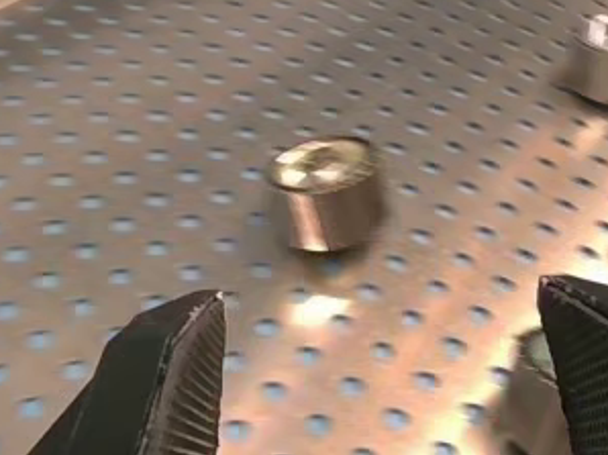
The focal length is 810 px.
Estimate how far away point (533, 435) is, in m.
0.200
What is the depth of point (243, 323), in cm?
22.9
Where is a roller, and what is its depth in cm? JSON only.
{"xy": [325, 196], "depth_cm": 24.0}
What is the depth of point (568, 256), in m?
0.256
